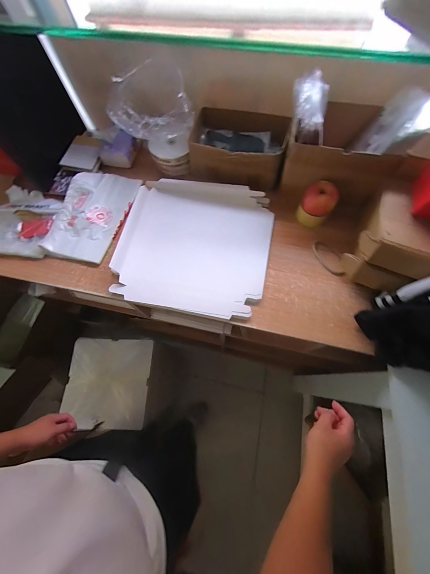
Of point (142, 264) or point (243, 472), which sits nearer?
point (142, 264)

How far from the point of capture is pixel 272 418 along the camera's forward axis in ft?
3.568

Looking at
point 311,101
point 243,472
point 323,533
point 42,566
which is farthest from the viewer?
point 243,472

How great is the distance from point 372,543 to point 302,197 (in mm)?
1070

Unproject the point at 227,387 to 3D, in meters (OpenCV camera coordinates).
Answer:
(0.066, 0.542, 1.194)

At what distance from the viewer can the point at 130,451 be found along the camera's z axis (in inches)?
27.78

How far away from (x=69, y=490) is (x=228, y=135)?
847 mm

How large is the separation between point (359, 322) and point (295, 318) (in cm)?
13.6

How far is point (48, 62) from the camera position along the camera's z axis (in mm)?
526

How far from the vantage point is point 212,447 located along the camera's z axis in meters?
1.058

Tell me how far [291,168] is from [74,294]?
0.735m

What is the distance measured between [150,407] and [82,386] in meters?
0.242

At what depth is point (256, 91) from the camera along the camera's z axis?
30.52 inches

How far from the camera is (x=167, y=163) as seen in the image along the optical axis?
654mm

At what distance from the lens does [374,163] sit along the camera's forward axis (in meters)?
0.494

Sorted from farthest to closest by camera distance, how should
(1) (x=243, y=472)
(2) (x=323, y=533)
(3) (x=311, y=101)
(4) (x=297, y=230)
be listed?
1. (1) (x=243, y=472)
2. (4) (x=297, y=230)
3. (3) (x=311, y=101)
4. (2) (x=323, y=533)

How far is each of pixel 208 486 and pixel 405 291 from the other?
1053 millimetres

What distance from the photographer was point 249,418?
3.667 feet

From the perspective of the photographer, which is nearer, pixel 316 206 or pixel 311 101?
pixel 311 101

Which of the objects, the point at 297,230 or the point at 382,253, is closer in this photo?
the point at 382,253

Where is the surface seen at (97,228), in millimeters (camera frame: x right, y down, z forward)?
(-331, -165, 624)

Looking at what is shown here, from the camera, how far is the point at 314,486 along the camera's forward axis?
32.4cm

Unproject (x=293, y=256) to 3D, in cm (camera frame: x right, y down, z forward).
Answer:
(21.1, -8.3, 59.8)
